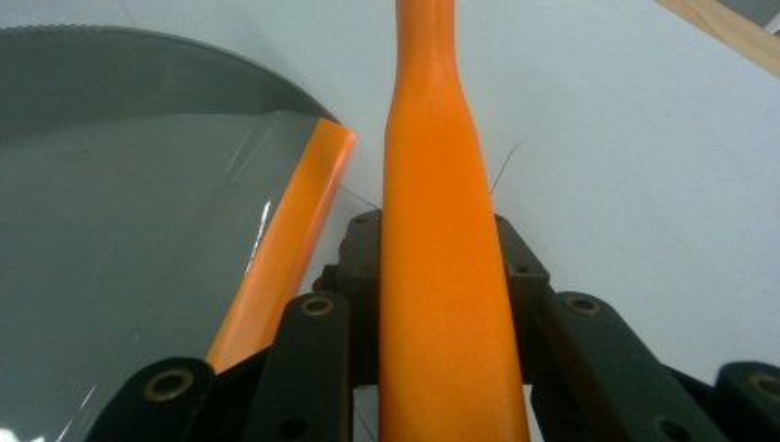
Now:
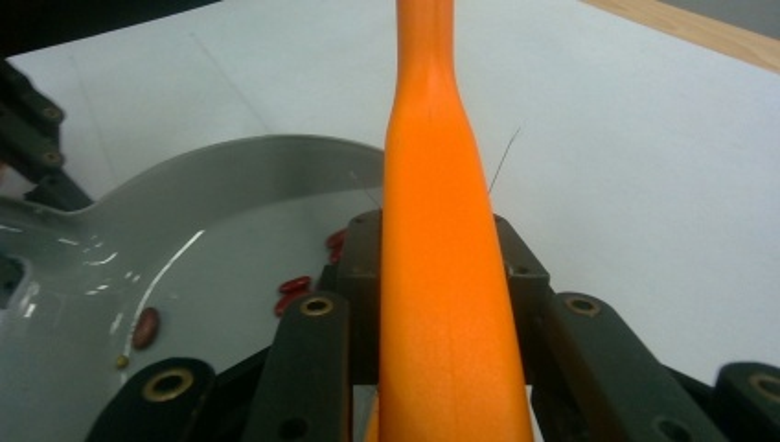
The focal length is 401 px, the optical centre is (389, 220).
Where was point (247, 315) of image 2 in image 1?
[59, 263]
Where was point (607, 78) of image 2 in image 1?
[556, 23]
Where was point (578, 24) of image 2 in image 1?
out of view
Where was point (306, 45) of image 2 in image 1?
out of view
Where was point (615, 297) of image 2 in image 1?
hidden
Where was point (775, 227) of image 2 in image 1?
[689, 210]
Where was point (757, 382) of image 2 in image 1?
on the gripper
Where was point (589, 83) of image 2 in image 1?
[535, 26]
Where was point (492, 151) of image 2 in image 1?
hidden
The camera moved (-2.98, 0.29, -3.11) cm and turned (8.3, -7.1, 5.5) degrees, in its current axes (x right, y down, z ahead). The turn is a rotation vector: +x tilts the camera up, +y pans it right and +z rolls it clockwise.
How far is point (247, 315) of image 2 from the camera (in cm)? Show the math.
Match in image 1: (59, 263)
Lens distortion: small
Without the rotation = (59, 263) rotated by (-8.3, 7.1, -5.5) degrees = (134, 344)
Parallax in x = 134 - 247 = -113 px
Pixels from centre = 134 - 389 = -255 px
Depth = (focal length × move right - pixels from centre × move ahead) / parallax = (401 × (-2.98) - (-255) × (-3.11)) / (-113) = (-1194.98 - 793.05) / (-113) = -1988.03 / (-113) = 17.6 cm
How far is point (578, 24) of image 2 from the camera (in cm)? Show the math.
Match in image 1: out of view, so can't triangulate
Depth by eye ≈ 32.4 cm
